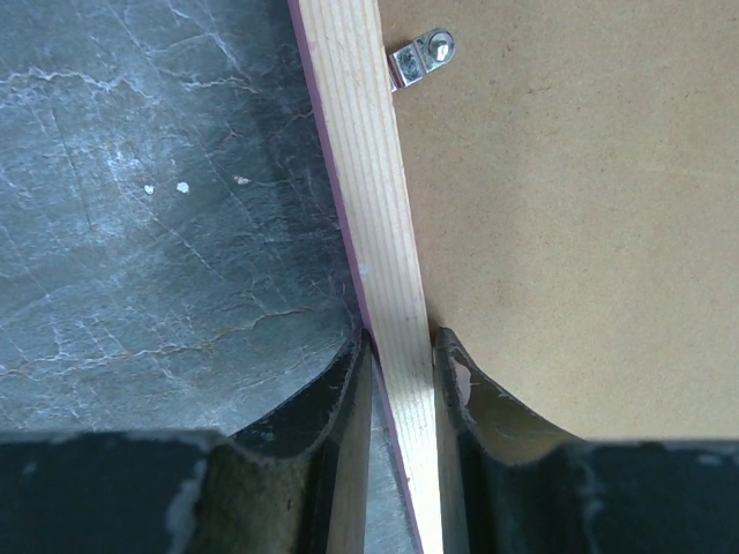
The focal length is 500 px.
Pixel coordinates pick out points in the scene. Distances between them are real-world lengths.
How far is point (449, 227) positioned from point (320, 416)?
0.239 feet

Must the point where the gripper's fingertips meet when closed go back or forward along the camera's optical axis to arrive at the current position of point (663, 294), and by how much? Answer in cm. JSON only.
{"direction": "forward", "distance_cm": 1.9}

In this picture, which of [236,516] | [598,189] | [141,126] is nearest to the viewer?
[236,516]

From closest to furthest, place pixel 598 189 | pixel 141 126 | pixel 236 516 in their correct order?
pixel 236 516 < pixel 141 126 < pixel 598 189

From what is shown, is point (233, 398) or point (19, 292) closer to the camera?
point (19, 292)

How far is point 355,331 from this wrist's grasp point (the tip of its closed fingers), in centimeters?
1.5

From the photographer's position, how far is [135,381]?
143 millimetres

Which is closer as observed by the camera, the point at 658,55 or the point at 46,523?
the point at 46,523

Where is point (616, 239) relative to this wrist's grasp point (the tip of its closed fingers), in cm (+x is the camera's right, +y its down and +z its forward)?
(6.8, -3.1, 0.4)

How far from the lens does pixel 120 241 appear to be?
0.413 feet

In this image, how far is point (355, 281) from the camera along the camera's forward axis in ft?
0.44

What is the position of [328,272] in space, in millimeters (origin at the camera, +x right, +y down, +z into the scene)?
(-11, -1, 142)

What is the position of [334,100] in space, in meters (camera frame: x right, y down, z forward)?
(-0.007, -0.038, 0.110)

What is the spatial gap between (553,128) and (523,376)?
3.31 inches

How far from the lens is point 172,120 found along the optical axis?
0.12 meters

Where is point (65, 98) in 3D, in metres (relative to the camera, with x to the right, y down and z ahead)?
(-0.064, -0.038, 0.110)

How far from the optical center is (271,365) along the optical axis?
0.15 m

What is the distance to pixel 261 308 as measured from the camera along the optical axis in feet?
0.47

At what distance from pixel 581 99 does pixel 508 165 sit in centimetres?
2.6

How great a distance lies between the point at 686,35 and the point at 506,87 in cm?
5.4

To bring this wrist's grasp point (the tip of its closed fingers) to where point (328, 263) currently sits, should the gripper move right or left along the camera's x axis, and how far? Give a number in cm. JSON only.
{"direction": "left", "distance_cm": 2.2}

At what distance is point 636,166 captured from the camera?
143 millimetres

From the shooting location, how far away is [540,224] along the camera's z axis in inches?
5.72

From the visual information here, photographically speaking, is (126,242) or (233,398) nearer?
(126,242)

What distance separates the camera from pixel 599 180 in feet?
0.47

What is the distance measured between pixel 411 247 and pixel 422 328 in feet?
0.08

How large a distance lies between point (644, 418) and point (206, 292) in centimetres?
17.4
